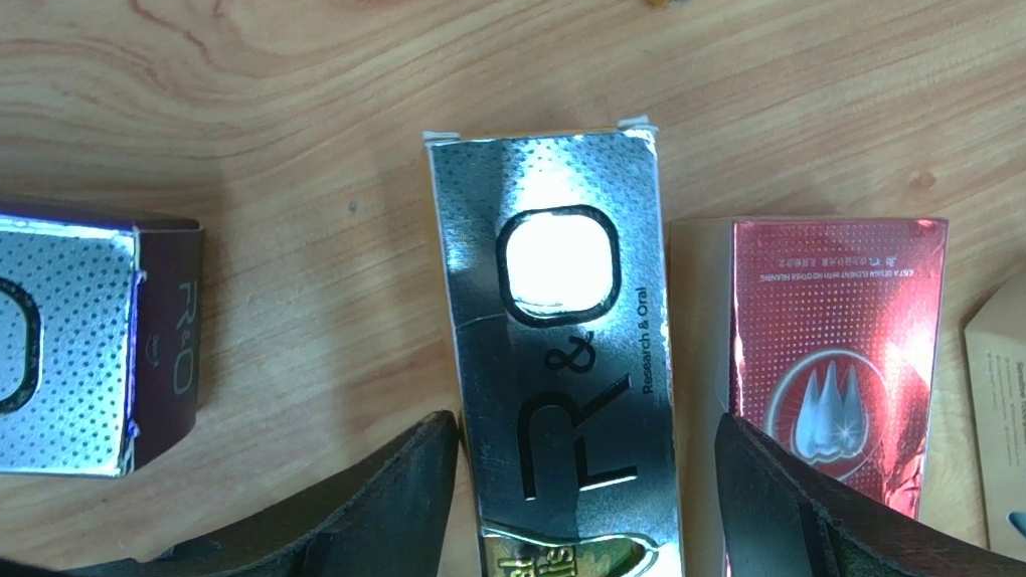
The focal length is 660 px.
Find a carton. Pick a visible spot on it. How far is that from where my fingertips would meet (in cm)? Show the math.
Where the fingertips would meet: pixel (585, 435), depth ≈ 14.9 cm
Carton: pixel (67, 281), depth ≈ 11.5 cm
Ahead = object depth - fingertip depth = 11.5 - 14.9 = -3.4 cm
Right of the fingertips ≈ -9.2 cm
Down from the fingertips ≈ -3.1 cm
Distance = √(ahead² + right² + down²) = √((-3.4)² + (-9.2)² + (-3.1)²) = 10.3 cm
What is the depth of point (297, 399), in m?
0.165
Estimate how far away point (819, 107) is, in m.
0.184
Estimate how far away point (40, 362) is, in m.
0.116
